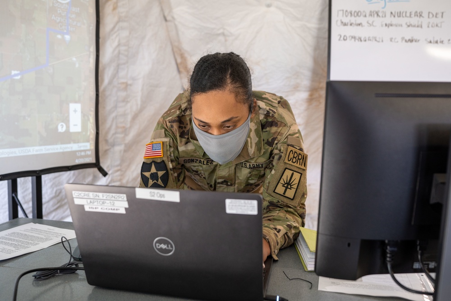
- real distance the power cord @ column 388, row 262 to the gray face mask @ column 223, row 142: 0.62 meters.
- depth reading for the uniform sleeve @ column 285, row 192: 1.50 meters.
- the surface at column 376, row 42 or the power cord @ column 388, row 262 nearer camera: The power cord @ column 388, row 262.
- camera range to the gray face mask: 1.49 meters.
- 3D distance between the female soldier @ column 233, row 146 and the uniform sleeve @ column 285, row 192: 0.20 meters.
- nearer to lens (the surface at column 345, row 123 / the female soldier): The surface at column 345, row 123.
